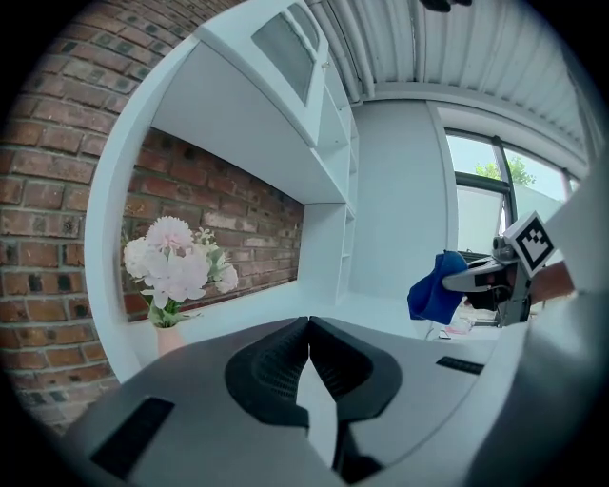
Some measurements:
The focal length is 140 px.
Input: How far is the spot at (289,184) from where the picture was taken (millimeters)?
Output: Maybe 524 millimeters.
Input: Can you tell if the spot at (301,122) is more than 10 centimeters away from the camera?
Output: Yes.
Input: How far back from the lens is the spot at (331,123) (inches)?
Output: The depth is 20.4 inches.
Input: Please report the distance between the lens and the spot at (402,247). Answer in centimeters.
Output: The depth is 82.5 centimeters.
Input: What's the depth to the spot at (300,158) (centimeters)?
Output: Looks like 34.5 centimeters.
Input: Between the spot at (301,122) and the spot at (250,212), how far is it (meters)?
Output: Best guess: 0.407 meters.
